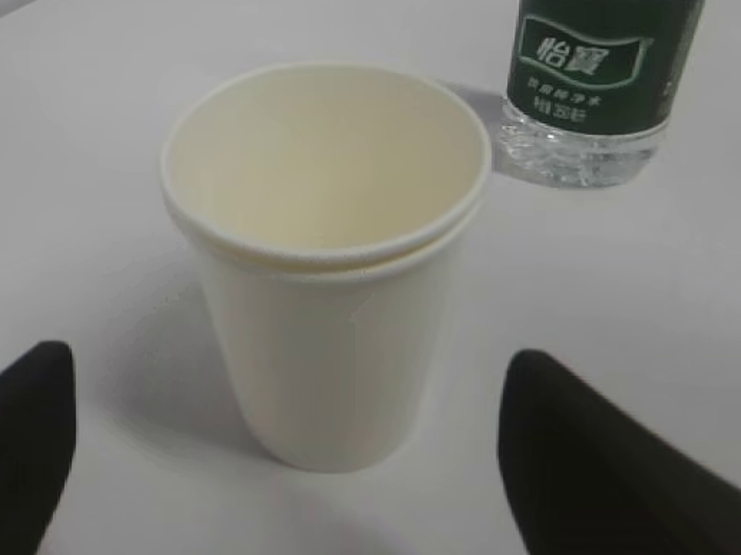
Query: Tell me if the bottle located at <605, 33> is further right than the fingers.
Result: Yes.
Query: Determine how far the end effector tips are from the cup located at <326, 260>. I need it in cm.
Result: 2.1 cm.
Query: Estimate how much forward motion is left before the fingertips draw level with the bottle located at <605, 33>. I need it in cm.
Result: 14.1 cm.
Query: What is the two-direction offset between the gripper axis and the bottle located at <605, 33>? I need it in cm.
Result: Right by 10.6 cm, up by 3.5 cm.
